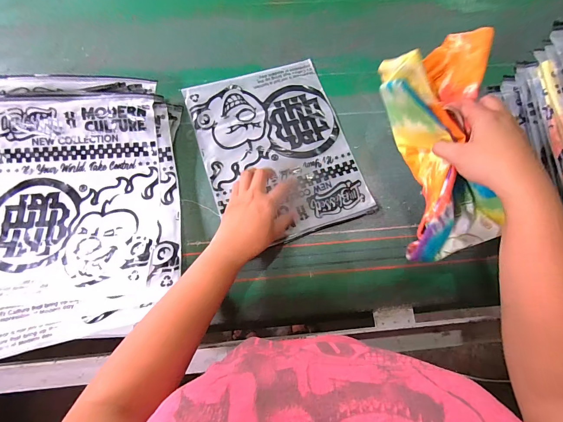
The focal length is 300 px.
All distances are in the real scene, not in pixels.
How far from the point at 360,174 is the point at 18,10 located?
773 millimetres

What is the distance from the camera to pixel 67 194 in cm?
47.2

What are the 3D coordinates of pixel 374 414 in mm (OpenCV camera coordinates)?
(61, 135, 200)

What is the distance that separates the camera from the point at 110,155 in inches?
19.16

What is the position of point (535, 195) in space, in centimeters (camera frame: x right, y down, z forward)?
(23.2, -1.4, 27.7)

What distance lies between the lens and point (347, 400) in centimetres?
21.1

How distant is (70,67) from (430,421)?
75.1 cm

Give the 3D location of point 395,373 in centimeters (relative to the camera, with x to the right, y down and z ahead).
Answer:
(8.6, 12.3, 23.0)

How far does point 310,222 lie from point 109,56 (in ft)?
1.657

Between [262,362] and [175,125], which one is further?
[175,125]

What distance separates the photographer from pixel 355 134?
541mm

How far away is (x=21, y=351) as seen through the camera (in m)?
0.399

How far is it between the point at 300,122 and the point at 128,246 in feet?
1.138

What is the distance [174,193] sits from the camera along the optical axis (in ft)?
1.574

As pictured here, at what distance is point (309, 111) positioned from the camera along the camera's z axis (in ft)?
1.802

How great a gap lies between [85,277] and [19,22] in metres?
0.568

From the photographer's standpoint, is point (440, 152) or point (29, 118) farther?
point (29, 118)

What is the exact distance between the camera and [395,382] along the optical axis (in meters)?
0.218

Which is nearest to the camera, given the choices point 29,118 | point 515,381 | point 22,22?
point 515,381

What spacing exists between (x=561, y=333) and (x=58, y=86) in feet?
2.434

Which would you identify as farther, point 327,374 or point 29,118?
point 29,118

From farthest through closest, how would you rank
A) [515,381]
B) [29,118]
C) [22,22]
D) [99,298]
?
1. [22,22]
2. [29,118]
3. [99,298]
4. [515,381]

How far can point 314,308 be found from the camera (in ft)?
1.536
